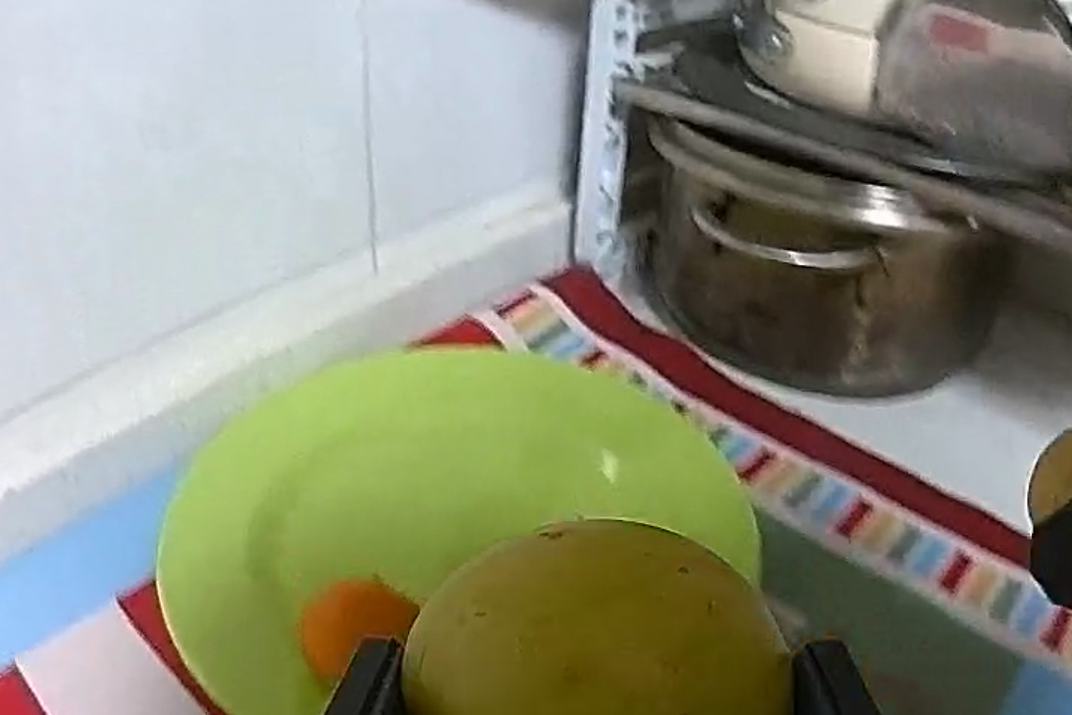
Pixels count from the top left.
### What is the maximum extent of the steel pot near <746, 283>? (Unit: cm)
My estimate is 17.8cm.

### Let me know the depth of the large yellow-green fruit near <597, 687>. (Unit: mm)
The large yellow-green fruit near <597, 687> sits about 94mm away.

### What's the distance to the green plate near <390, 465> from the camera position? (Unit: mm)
The green plate near <390, 465> sits about 369mm away.

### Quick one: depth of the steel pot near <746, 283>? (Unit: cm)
42.5cm from the camera.

